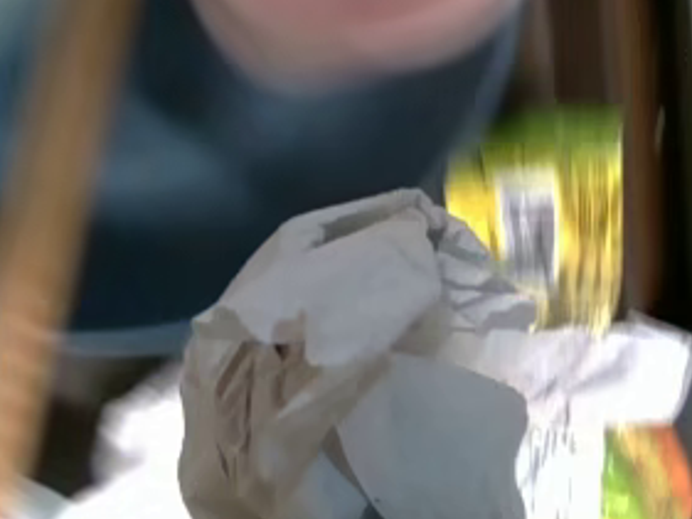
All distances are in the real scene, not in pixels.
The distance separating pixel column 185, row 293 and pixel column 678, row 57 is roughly 168 mm.
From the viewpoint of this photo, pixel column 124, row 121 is 226 mm away.
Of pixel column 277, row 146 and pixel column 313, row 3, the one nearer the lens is pixel column 313, row 3.
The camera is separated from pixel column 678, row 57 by 251 mm.
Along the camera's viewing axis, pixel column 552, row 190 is 225 mm out.
